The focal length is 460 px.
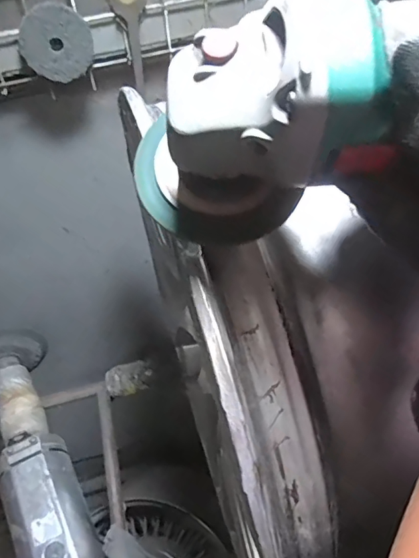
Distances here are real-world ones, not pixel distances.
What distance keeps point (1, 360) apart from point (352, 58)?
71.3 cm

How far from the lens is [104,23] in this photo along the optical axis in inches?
22.26

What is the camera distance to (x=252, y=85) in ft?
0.627

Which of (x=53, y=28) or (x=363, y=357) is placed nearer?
(x=363, y=357)

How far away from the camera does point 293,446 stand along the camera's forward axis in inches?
10.48

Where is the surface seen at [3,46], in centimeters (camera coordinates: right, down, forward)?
(-25.2, -28.4, 55.3)

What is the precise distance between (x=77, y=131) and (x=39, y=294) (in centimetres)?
32.7

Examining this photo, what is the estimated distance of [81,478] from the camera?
1190mm

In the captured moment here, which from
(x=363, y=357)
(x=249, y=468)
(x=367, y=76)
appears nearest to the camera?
(x=367, y=76)

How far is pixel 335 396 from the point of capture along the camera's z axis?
0.293 metres

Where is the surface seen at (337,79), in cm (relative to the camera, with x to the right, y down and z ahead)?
(4.9, -7.6, 17.5)

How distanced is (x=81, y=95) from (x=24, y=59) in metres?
0.099

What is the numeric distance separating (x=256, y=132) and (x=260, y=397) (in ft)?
0.485

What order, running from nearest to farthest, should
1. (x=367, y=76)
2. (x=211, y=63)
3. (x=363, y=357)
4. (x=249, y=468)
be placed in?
(x=367, y=76) < (x=211, y=63) < (x=249, y=468) < (x=363, y=357)

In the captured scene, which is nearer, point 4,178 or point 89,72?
point 89,72

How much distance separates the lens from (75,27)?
545 mm

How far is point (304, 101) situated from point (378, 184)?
5.9cm

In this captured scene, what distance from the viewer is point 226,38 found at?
0.206 m

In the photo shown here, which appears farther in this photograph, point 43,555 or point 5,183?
point 5,183

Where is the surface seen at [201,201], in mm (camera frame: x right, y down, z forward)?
(-5, -43, 258)

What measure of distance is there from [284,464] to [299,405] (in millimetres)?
35

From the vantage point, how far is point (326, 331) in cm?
29.6

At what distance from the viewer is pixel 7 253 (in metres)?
0.779
